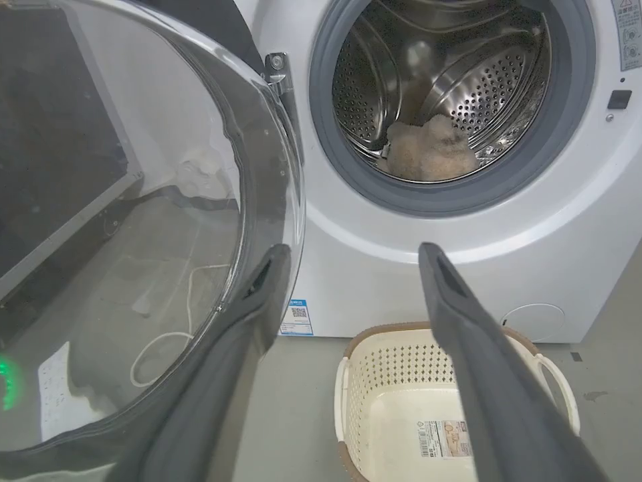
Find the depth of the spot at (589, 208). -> 40.4 centimetres from the camera.
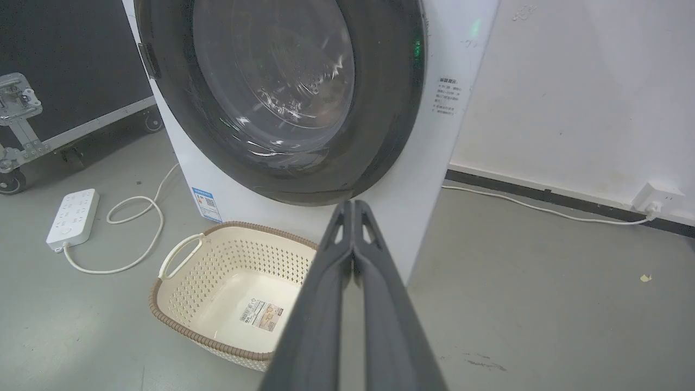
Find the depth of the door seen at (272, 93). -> 49.4 centimetres from the camera.
